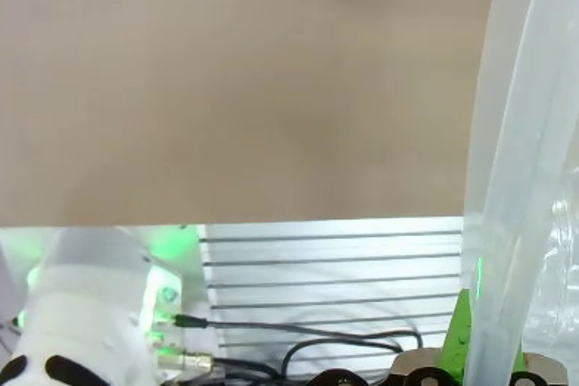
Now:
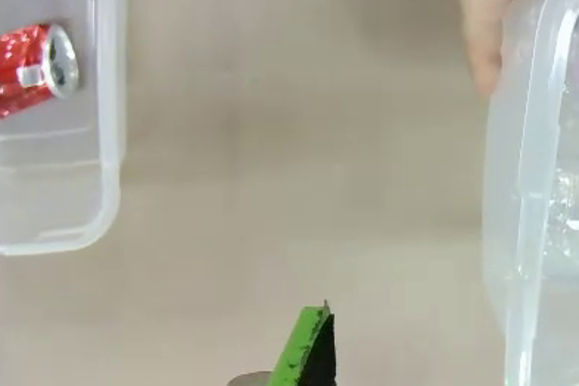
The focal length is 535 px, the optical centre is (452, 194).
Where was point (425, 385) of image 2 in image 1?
[395, 163]
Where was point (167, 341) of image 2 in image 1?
[40, 53]
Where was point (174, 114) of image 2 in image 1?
out of view
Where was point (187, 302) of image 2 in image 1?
out of view
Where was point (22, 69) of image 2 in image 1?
out of view
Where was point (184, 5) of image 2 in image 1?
out of view
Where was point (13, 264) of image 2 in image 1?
out of view
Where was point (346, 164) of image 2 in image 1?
out of view
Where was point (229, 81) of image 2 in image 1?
out of view
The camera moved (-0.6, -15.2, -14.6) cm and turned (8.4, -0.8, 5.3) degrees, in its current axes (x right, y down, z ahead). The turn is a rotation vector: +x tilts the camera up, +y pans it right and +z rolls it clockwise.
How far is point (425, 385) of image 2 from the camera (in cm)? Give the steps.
In image 1: (395, 163)
Lens distortion: too large to triangulate
Depth ≈ 49.9 cm
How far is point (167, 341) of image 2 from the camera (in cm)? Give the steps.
In image 1: (40, 53)
Lens distortion: too large to triangulate
Depth ≈ 40.5 cm
